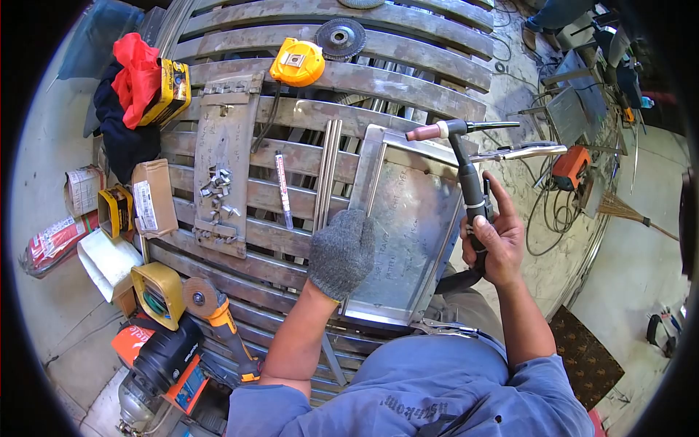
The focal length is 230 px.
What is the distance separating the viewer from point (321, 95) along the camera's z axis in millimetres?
863

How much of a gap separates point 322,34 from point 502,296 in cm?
52.5

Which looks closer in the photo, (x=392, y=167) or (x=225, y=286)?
(x=392, y=167)

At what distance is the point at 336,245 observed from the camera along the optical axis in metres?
0.302

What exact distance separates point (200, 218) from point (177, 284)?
0.213 meters

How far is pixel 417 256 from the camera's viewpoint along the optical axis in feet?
1.282

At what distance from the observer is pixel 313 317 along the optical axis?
327 mm

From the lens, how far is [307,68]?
26.9cm

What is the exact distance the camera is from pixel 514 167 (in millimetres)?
1149

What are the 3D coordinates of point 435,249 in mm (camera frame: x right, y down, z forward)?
(147, 47, 391)

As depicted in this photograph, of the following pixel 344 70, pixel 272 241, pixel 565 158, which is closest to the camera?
pixel 344 70

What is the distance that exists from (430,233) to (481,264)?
0.111 meters

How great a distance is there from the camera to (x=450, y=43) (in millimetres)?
279

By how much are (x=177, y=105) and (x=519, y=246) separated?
63.8 centimetres

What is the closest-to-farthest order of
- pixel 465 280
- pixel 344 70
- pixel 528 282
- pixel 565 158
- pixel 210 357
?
pixel 344 70
pixel 465 280
pixel 210 357
pixel 565 158
pixel 528 282

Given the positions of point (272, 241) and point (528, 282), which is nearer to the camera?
point (272, 241)

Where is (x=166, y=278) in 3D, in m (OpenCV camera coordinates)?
(-0.473, 0.136, 0.399)

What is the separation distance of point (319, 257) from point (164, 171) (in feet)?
1.294

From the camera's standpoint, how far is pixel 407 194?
359mm

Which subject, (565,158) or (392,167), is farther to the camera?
(565,158)

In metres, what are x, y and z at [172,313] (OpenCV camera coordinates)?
(-0.464, 0.229, 0.391)

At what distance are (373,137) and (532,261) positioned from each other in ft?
5.773

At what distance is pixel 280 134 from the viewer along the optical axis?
1.152 metres
